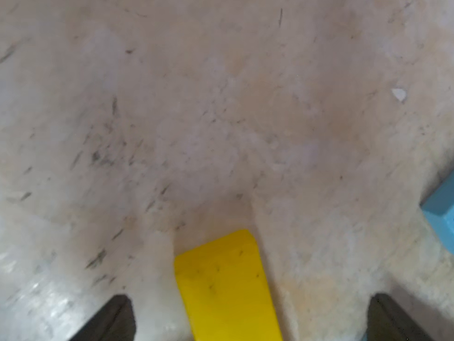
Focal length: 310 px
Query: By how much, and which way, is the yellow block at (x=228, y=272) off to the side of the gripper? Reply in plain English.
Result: The side-to-side move that centers the gripper on the yellow block is 0.007 m to the left.
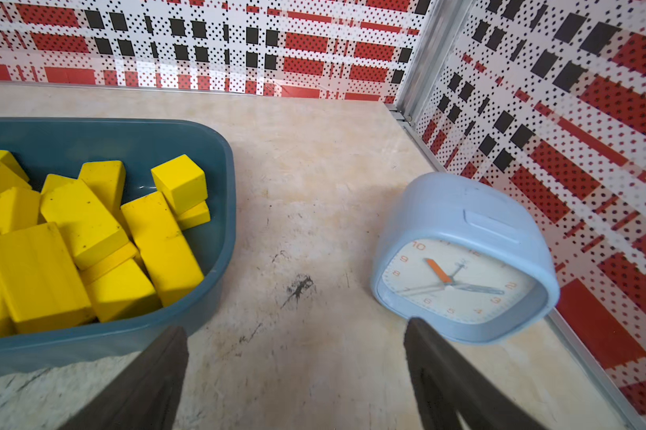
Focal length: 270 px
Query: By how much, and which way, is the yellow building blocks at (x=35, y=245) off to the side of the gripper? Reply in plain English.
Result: The side-to-side move that centers the gripper on the yellow building blocks is 0.149 m to the left.
